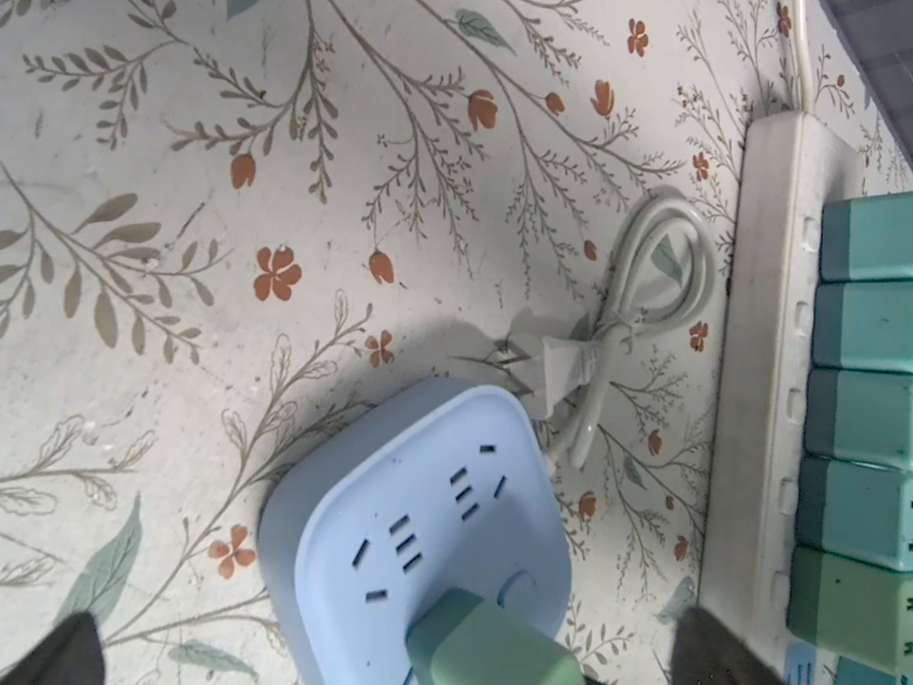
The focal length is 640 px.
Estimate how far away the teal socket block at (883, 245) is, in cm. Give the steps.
Actual size ≈ 3.9 cm
Endpoints: (882, 279), (887, 195)
Apparent size = sqrt((887 - 882)^2 + (279 - 195)^2) = 84 px
Depth = focal length * actual size / apparent size = 640 * 3.9 / 84 = 29.7 cm
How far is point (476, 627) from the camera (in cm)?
18.4
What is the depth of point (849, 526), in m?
0.306
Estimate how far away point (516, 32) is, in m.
0.259
